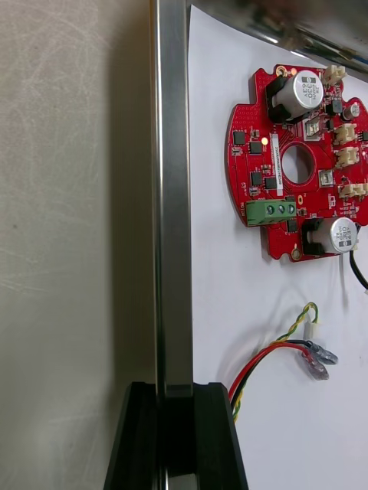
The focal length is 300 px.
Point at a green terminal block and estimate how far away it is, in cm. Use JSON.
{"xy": [262, 211], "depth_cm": 12.9}
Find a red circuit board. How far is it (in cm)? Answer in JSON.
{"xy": [310, 200], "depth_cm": 14.5}
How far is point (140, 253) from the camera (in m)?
0.116
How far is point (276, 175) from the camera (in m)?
0.139
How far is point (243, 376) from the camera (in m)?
0.138
